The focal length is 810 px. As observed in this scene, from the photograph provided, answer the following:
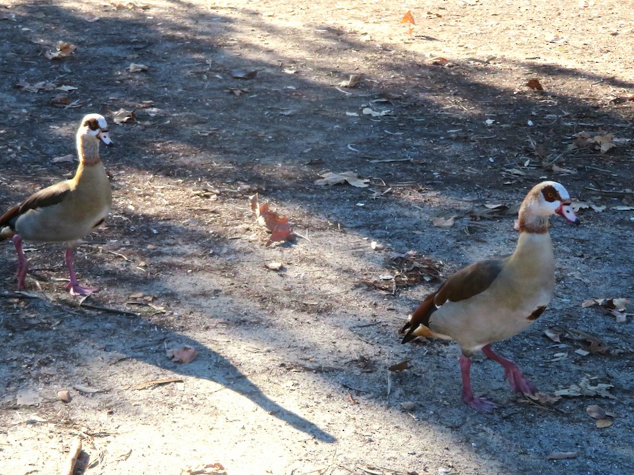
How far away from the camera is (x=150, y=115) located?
8.60 metres

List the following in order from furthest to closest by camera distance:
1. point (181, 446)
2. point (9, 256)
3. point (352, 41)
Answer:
point (352, 41)
point (9, 256)
point (181, 446)

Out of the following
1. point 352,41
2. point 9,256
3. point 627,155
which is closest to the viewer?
point 9,256

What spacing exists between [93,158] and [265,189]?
2.11 m

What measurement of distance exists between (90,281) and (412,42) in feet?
22.3

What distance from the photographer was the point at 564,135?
812 cm

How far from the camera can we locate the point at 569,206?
13.9ft

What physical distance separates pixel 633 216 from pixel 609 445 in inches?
116

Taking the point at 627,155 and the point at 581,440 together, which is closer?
the point at 581,440

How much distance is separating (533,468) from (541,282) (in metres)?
0.93

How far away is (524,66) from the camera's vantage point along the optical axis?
10045 millimetres

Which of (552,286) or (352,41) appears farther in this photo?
(352,41)

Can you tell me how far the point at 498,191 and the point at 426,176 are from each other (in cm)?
67

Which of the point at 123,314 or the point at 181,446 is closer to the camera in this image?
the point at 181,446

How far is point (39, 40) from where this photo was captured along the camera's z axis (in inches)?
421

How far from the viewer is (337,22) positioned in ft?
38.6

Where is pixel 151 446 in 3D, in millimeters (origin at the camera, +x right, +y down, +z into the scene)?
(-833, 1051, 4028)

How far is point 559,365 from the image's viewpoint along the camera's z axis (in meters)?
4.79

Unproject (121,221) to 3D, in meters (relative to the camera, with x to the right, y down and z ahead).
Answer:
(-1.57, -0.13, 6.45)

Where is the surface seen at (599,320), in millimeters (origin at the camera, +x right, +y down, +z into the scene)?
(1797, 528, 5215)

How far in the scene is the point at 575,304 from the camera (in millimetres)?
5400

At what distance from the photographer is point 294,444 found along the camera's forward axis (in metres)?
4.08

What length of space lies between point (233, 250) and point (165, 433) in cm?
214
